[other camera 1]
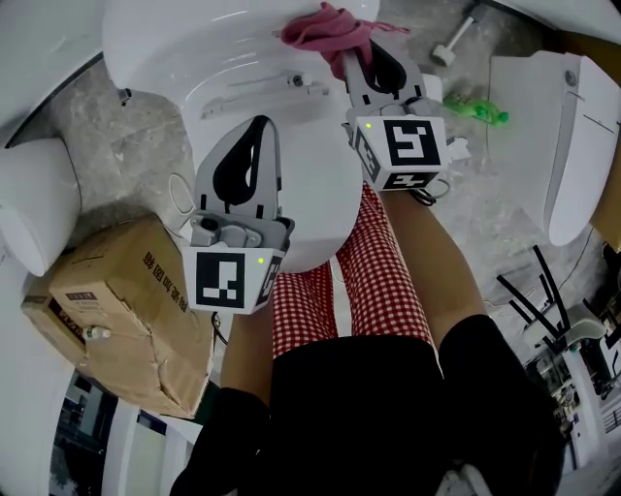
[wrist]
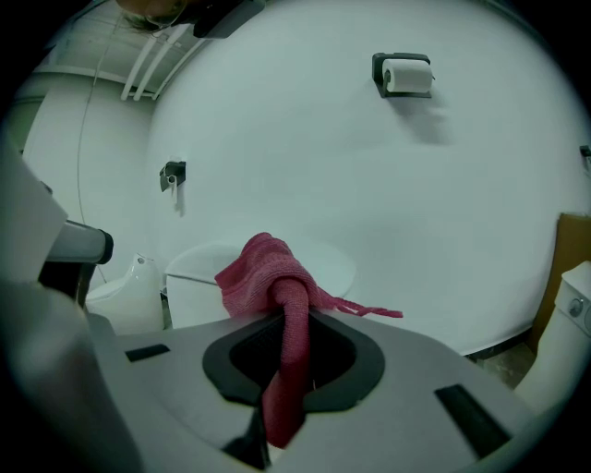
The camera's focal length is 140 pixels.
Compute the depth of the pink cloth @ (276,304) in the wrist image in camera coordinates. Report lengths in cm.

10.0

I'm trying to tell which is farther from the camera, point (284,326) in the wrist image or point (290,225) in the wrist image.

point (290,225) in the wrist image

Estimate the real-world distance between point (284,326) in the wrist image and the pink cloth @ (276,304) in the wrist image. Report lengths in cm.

1.8

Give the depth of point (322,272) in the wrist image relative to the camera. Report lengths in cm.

41.4

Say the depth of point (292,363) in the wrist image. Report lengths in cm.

8.0

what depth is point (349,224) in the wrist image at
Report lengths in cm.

36.4

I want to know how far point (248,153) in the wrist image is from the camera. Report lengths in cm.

45.2

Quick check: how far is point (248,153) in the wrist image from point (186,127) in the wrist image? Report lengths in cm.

64.5

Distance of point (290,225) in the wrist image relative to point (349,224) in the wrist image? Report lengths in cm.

17.7

